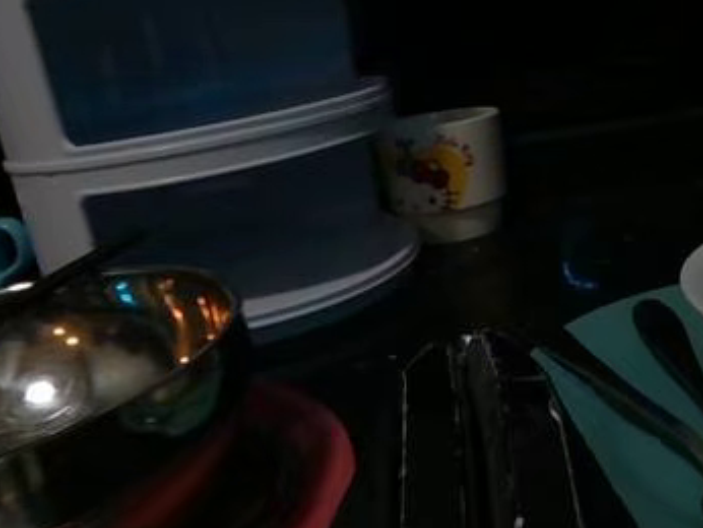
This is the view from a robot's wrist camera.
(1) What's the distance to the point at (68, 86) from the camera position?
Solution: 43.1 cm
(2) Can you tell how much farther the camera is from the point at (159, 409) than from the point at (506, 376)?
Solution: 12.5 cm
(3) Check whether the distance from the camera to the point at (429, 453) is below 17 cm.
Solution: Yes
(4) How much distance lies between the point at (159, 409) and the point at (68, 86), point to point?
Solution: 27.1 cm
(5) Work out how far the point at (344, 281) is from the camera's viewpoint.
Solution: 46.1 cm
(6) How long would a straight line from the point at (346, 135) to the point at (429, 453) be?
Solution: 36.9 cm
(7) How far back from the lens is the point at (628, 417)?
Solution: 27.7 cm
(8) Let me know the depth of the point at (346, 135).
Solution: 43.7 cm
